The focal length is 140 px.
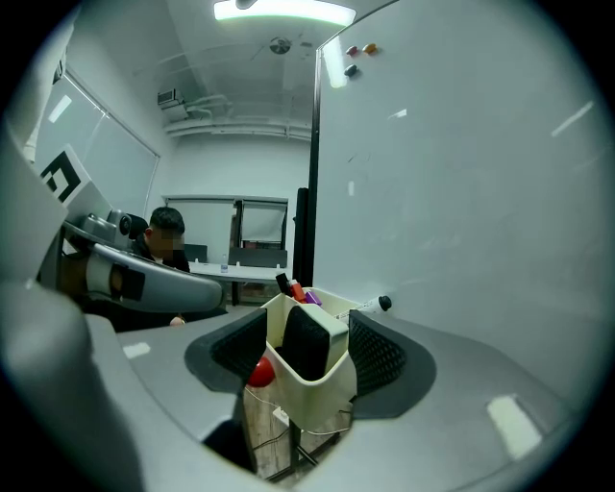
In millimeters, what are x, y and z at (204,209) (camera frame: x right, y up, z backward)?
(-1606, 496, -1941)

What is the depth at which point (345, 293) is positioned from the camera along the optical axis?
17.5cm

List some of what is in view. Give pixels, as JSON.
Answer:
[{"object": "whiteboard box", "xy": [323, 402]}]

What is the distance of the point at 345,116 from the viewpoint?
0.190m

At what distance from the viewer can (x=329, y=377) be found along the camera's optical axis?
7.7cm

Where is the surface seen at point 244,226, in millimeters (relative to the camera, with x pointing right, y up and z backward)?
(-1007, 250, -2186)

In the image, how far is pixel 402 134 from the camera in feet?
0.411

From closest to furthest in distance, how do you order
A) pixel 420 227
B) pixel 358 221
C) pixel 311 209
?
pixel 420 227 < pixel 358 221 < pixel 311 209

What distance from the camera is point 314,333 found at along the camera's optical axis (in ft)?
0.323

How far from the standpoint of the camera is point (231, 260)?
1847mm

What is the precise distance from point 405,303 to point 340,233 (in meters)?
0.112

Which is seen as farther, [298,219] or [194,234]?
[194,234]

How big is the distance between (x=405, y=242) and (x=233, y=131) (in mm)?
2595

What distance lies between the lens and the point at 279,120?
1714mm

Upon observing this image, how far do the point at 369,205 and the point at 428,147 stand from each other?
0.293ft

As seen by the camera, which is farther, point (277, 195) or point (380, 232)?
point (277, 195)

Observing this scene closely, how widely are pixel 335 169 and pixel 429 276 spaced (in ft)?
0.601

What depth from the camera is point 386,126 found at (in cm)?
13.9
